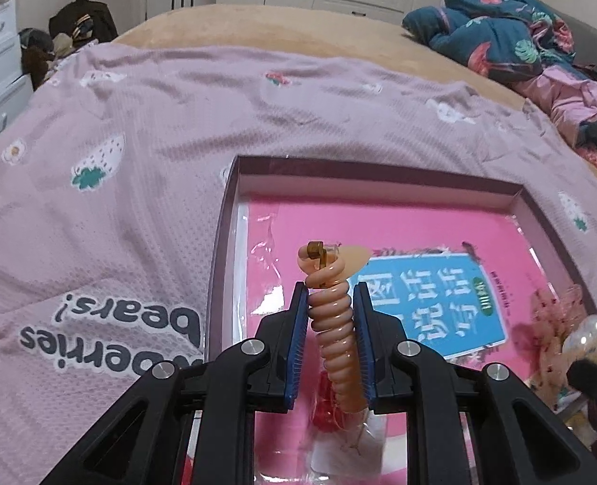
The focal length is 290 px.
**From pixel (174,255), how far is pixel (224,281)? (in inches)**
1.7 in

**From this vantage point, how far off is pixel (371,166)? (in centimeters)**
22.9 cm

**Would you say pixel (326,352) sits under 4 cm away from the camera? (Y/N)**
N

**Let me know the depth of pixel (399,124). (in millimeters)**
332 mm

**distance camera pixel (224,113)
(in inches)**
11.5 in

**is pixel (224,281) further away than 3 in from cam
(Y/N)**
Y

